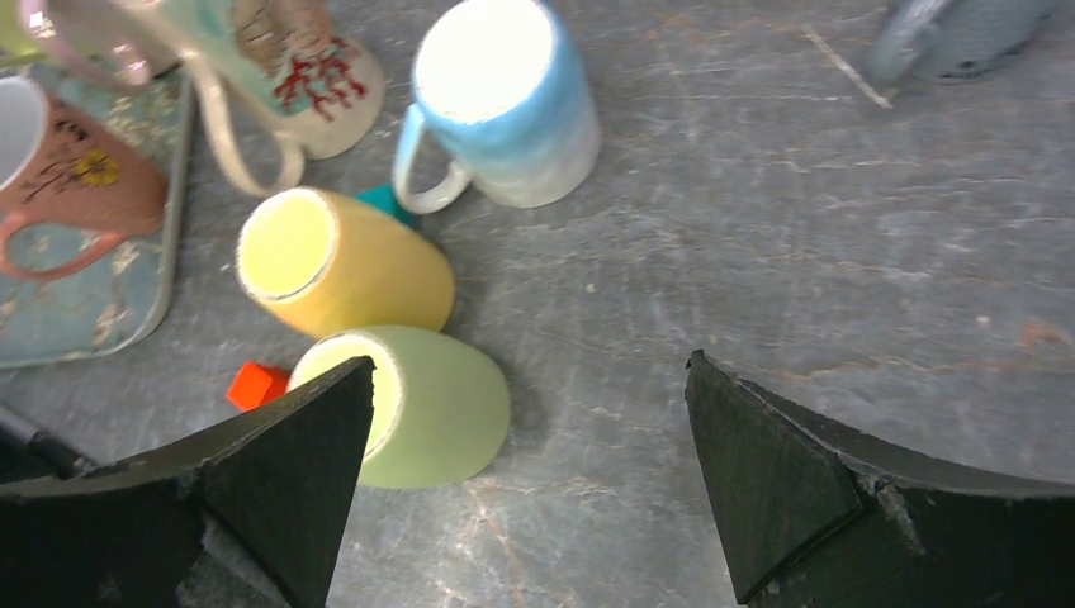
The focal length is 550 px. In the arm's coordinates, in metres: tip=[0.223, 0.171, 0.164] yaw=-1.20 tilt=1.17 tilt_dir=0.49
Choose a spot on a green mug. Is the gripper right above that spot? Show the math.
Green mug: at (425, 405)
Going straight down, the gripper lands at: (612, 411)
Error right in the image ≈ -0.067 m
Error up in the image ≈ -0.003 m
Image right, in the arm's axes = (cos(yaw), sin(yaw)) = (cos(-1.20), sin(-1.20)) = (0.362, -0.932)
Image up, in the arm's axes = (-sin(yaw), cos(yaw)) = (0.932, 0.362)
Move = error right · image right + error up · image up = -0.067 · (0.362, -0.932) + (-0.003) · (0.932, 0.362) = (-0.027, 0.061) m
New position = tip + move = (0.223, 0.171) + (-0.027, 0.061) = (0.196, 0.232) m
Length of the move = √((-0.027)² + 0.061²) = 0.067 m
Lined up (within 0.02 m)? 0.067 ≥ 0.02, so no
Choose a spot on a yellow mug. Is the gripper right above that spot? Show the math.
Yellow mug: at (336, 260)
Going straight down, the gripper lands at: (612, 411)
Error right in the image ≈ -0.108 m
Error up in the image ≈ 0.061 m
Image right, in the arm's axes = (cos(yaw), sin(yaw)) = (cos(-1.20), sin(-1.20)) = (0.362, -0.932)
Image up, in the arm's axes = (-sin(yaw), cos(yaw)) = (0.932, 0.362)
Move = error right · image right + error up · image up = -0.108 · (0.362, -0.932) + 0.061 · (0.932, 0.362) = (0.018, 0.123) m
New position = tip + move = (0.223, 0.171) + (0.018, 0.123) = (0.241, 0.294) m
Length of the move = √(0.018² + 0.123²) = 0.124 m
Lined up (within 0.02 m)? 0.124 ≥ 0.02, so no
